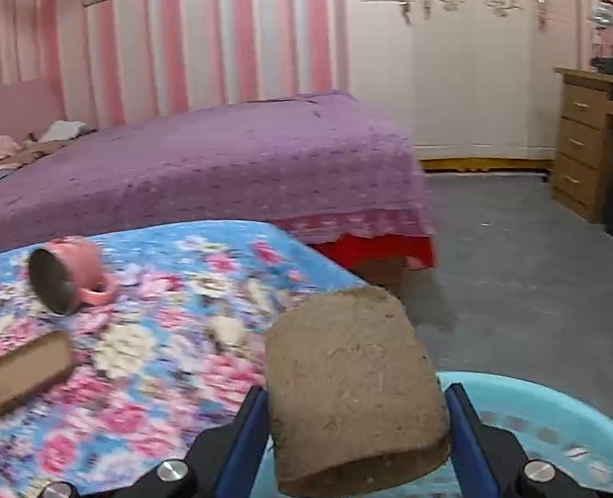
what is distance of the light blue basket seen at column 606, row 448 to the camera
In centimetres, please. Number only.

17.5

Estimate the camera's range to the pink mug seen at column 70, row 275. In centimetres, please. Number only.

36.2

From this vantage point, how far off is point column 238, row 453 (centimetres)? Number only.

8.2

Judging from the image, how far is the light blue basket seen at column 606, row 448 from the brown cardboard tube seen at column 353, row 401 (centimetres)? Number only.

19.9

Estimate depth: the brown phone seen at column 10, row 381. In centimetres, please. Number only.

28.4

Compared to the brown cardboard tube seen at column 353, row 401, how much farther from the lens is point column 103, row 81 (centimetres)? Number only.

260.5

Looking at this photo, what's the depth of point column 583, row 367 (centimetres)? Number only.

85.0

